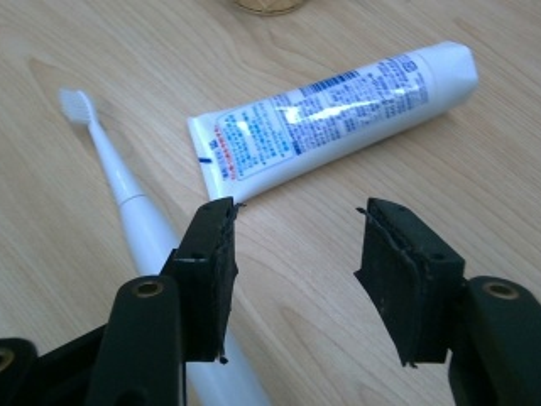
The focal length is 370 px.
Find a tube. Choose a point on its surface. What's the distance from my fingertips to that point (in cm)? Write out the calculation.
Where the fingertips would meet: at (296, 231), depth ≈ 11.2 cm
Tube: at (328, 115), depth ≈ 18.8 cm
Forward = object depth - fingertip depth = 18.8 - 11.2 = 7.6 cm
Right of the fingertips ≈ 2.3 cm
Down from the fingertips ≈ -5.3 cm
Straight-line distance = √(forward² + right² + down²) = √(7.6² + 2.3² + (-5.3)²) = 9.5 cm
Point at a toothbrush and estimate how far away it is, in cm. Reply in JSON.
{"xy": [132, 210], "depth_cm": 17.9}
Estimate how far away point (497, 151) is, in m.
0.22
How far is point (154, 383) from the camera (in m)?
0.05
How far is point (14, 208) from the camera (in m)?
0.20
